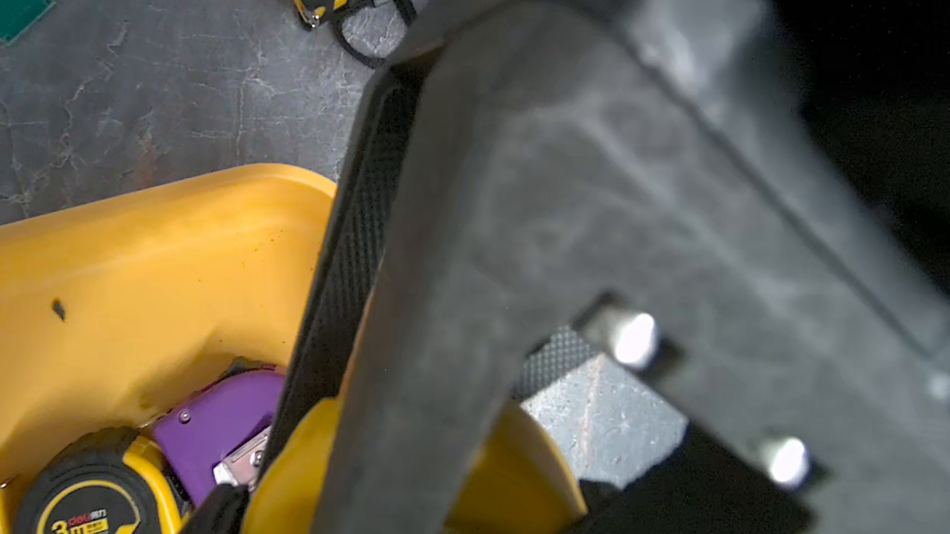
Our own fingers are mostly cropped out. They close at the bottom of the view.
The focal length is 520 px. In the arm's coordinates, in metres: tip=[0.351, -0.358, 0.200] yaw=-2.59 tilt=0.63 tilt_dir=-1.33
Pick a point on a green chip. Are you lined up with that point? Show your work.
Green chip: pixel (8, 3)
Where the gripper would land if lowered vertically: (327, 378)
Gap right in the image ≈ -0.156 m
Gap up in the image ≈ 0.171 m
Image right, in the arm's axes = (cos(yaw), sin(yaw)) = (cos(-2.59), sin(-2.59)) = (-0.852, -0.524)
Image up, in the arm's axes = (-sin(yaw), cos(yaw)) = (0.524, -0.852)
Move = gap right × image right + gap up × image up = -0.156 × (-0.852, -0.524) + 0.171 × (0.524, -0.852) = (0.223, -0.064) m
New position = tip + move = (0.351, -0.358) + (0.223, -0.064) = (0.574, -0.422) m
Distance to move = √(0.223² + (-0.064)²) = 0.232 m
Lined up (within 0.02 m)? 0.232 ≥ 0.02, so no
